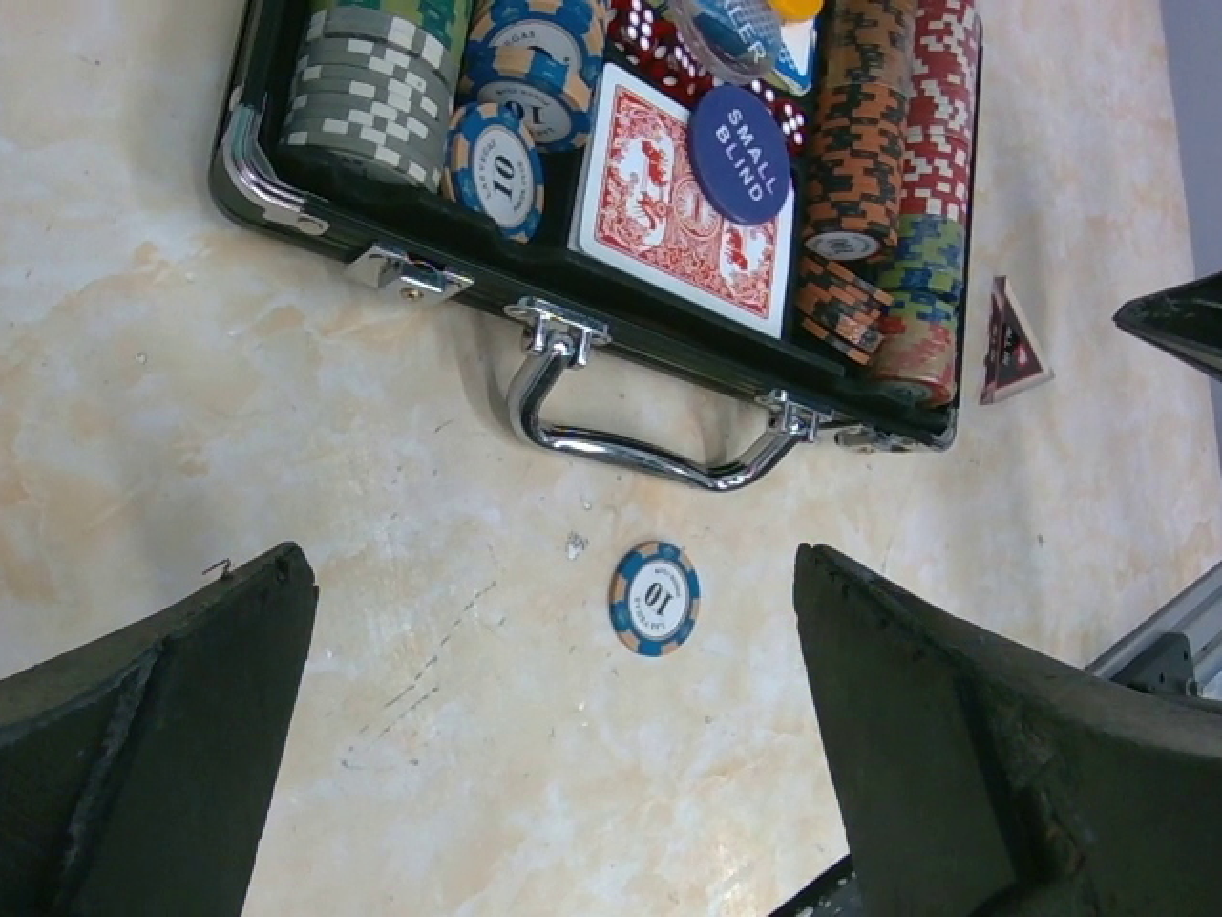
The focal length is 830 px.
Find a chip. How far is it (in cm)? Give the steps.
Position in the image: (653, 581)
Endpoints: (654, 541), (654, 656)
Size in the image = 656 - 541 = 115 px
Real size ≈ 4.0 cm
Depth = focal length * real size / size in the image = 830 * 4.0 / 115 = 28.9 cm
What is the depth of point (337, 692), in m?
0.227
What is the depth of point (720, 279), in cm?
27.5
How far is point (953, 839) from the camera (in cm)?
9.0
